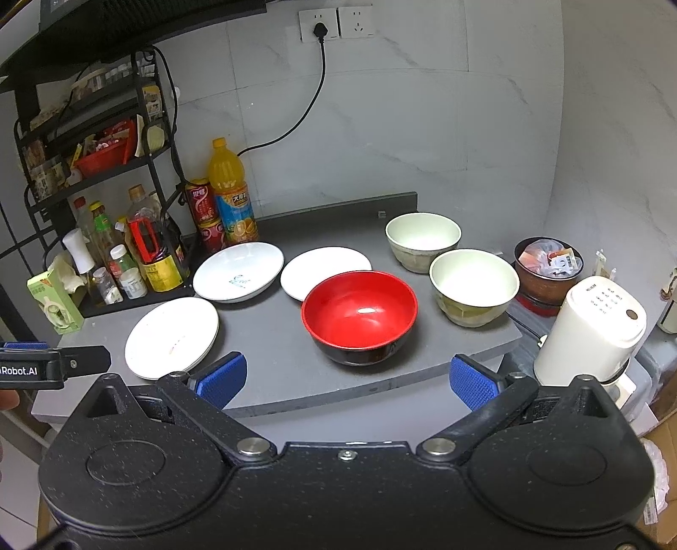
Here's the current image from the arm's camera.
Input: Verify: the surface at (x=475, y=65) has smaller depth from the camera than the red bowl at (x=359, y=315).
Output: No.
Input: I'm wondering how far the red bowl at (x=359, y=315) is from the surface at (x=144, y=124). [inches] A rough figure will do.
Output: 22 in.
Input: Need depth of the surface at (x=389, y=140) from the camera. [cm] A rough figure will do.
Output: 74 cm.
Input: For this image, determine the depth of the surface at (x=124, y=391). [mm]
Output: 69 mm.
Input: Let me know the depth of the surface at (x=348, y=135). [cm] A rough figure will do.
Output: 71 cm.
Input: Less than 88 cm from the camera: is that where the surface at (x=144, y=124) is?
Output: Yes.
